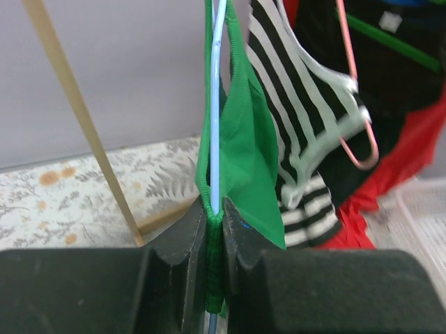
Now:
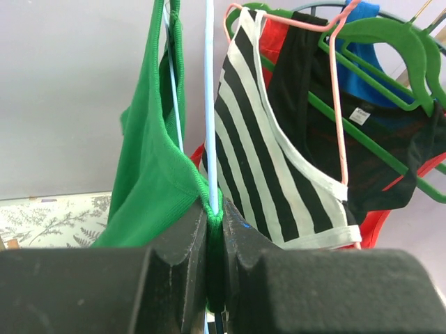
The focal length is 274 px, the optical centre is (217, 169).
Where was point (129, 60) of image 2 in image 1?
[175, 18]
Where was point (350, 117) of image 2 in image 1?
[382, 27]
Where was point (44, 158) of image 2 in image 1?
[126, 113]
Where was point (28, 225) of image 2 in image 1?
[122, 165]
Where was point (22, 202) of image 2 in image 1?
[116, 150]
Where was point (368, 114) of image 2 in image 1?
[399, 18]
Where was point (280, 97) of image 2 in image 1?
[309, 21]
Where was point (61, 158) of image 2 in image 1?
[138, 112]
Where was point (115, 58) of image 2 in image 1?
[163, 18]
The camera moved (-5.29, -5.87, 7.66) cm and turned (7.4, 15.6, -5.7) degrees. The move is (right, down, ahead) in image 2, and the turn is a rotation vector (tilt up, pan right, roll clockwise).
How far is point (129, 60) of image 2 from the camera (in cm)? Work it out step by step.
Same point in image 1: (175, 18)
Lens distortion: small
Without the rotation = (175, 18) rotated by (-7.4, -15.6, 5.7) degrees = (113, 45)
Parallax in x = 113 - 129 = -16 px
Pixels from centre = 113 - 217 = -104 px
Depth = (focal length * move right - pixels from centre * move ahead) / parallax = (274 * (-5.29) - (-104) * 7.66) / (-16) = (-1449.46 - (-796.64)) / (-16) = -652.82 / (-16) = 40.8 cm
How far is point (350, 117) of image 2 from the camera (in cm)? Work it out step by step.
Same point in image 1: (382, 27)
Lens distortion: small
Without the rotation = (382, 27) rotated by (-7.4, -15.6, 5.7) degrees = (297, 93)
Parallax in x = 297 - 350 = -53 px
Pixels from centre = 297 - 217 = 80 px
Depth = (focal length * move right - pixels from centre * move ahead) / parallax = (274 * (-5.29) - 80 * 7.66) / (-53) = (-1449.46 - 612.8) / (-53) = -2062.26 / (-53) = 38.9 cm
